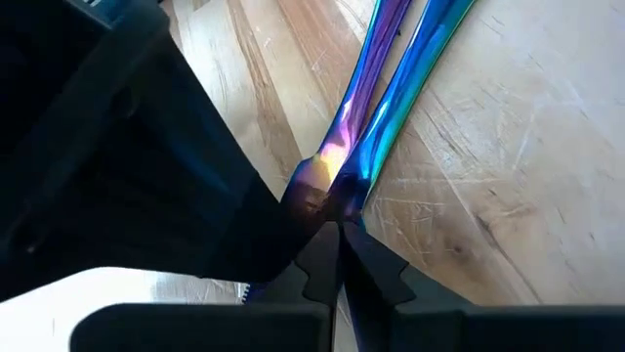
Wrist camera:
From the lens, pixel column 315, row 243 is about 8.3 cm away.
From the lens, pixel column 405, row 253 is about 10.9 cm away.
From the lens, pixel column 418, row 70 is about 12.4 cm away.
